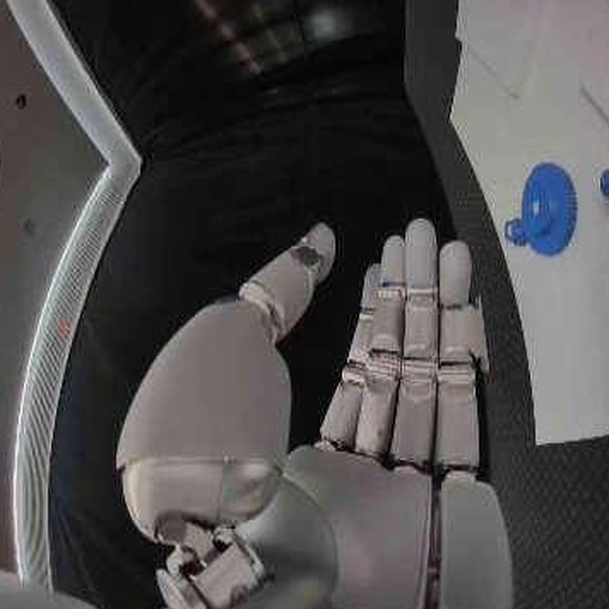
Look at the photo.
distance from camera to the spot at pixel (x=161, y=219)? 106.6 cm
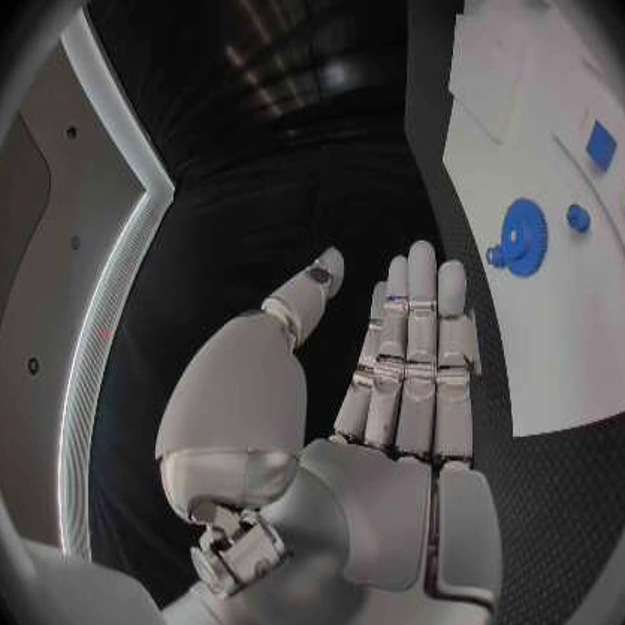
distance from camera to the spot at pixel (x=420, y=115)? 37.3 cm
